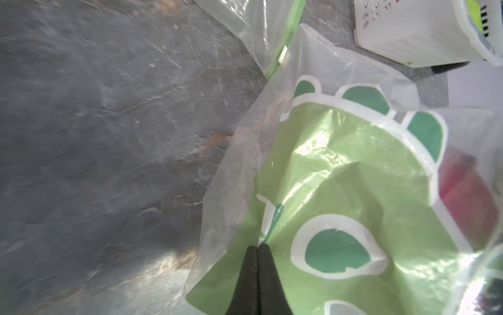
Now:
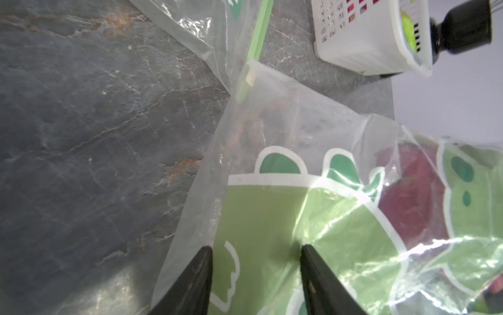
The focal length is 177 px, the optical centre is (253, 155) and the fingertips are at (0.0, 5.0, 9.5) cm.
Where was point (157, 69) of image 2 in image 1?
[198, 47]
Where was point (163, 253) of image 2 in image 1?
[193, 217]
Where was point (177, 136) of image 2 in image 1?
[211, 110]
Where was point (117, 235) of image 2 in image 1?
[154, 193]
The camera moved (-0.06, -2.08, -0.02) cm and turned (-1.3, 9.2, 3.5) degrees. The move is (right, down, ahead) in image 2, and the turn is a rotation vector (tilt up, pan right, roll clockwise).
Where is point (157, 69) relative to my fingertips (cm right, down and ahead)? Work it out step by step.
In image 1: (198, 47)
Lens distortion: small, but non-square pixels can throw off triangulation
Estimated depth ≈ 13.1 cm
Right of the camera ≈ -7.1 cm
Down from the camera ≈ -6.0 cm
Offset = (right, down, depth) - fingertips = (-7.1, -6.0, 13.1) - (0.0, 5.0, 9.5) = (-7.1, -11.0, 3.6) cm
Between the fingers? no
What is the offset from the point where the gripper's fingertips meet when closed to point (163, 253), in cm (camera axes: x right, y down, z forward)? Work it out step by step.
In image 1: (193, 217)
Lens distortion: small, but non-square pixels can throw off triangulation
Estimated depth ≈ 12.9 cm
Right of the camera ≈ -6.6 cm
Down from the camera ≈ 6.7 cm
Offset = (right, down, depth) - fingertips = (-6.6, 6.7, 12.9) - (0.0, 5.0, 9.5) = (-6.6, 1.7, 3.4) cm
Between the fingers? no
